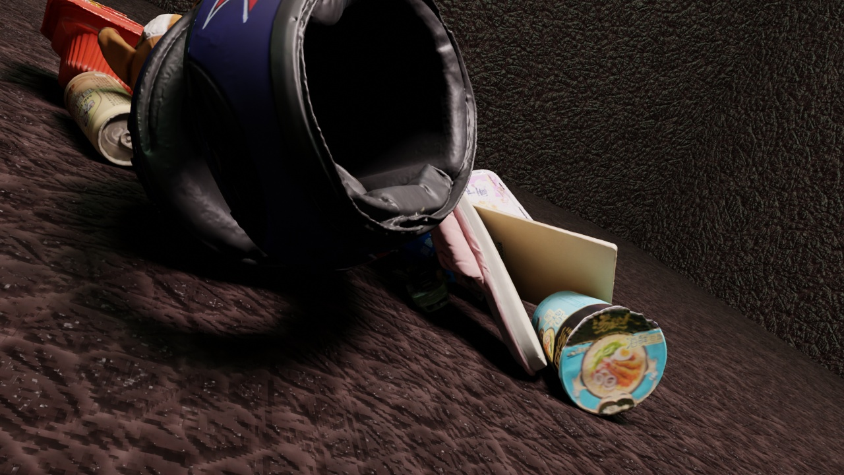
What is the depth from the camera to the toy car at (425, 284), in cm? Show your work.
Edge pixels: (417, 263), (440, 309)
Physical size across the view ≈ 5.4 cm
Size in pixels = √((440 − 417)² + (309 − 263)²) = 51 px
Focal length ≈ 610 px
Distance from the camera = focal length × physical size / size in pixels = 610 × 5.4 / 51 = 64.6 cm
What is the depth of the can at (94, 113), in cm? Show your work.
Edge pixels: (69, 81), (132, 164)
Physical size across the view ≈ 10.2 cm
Size in pixels = √((132 − 69)² + (164 − 81)²) = 104 px
Distance from the camera = focal length × physical size / size in pixels = 610 × 10.2 / 104 = 59.8 cm
